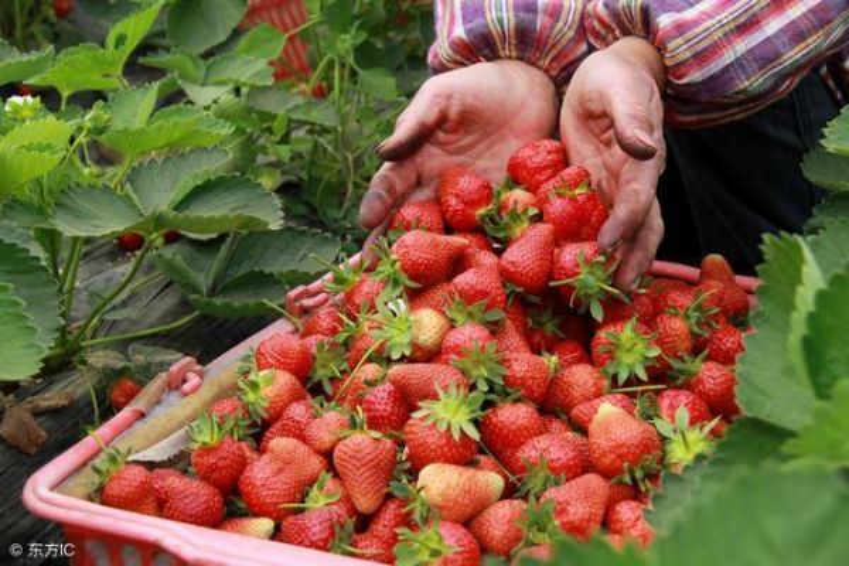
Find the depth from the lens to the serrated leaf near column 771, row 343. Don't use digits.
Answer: Eighty-three centimetres.
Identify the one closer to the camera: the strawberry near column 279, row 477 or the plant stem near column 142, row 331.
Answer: The strawberry.
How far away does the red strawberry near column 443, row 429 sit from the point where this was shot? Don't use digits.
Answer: One hundred three centimetres.
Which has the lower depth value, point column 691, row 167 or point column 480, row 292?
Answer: Point column 480, row 292.
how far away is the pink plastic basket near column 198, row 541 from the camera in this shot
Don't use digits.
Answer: Ninety-eight centimetres.
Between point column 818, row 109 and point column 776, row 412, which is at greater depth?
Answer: Point column 818, row 109.
